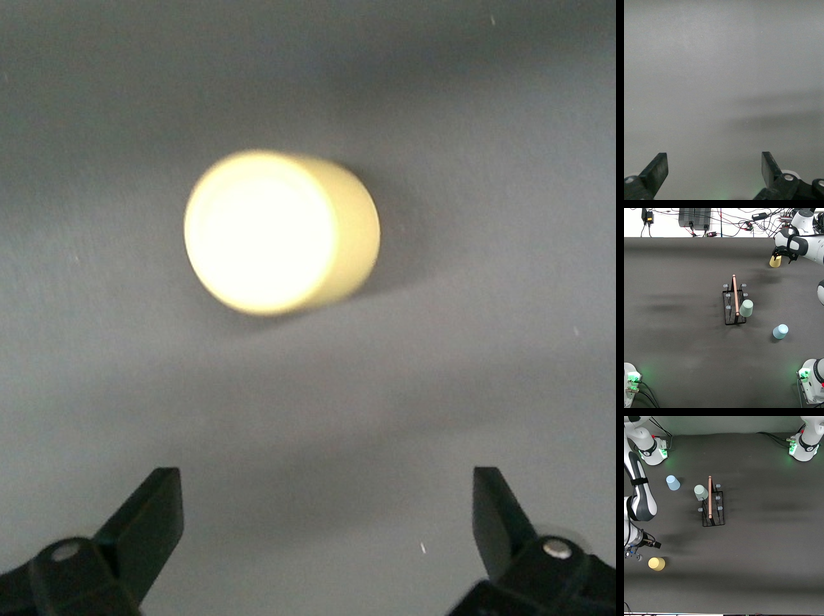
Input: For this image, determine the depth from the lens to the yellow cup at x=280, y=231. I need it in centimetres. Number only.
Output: 17.7
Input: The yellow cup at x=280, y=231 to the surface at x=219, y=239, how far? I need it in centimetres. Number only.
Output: 2.2
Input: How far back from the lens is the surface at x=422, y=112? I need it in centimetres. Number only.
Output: 24.9
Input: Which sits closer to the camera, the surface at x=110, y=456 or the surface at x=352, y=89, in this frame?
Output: surface at x=352, y=89
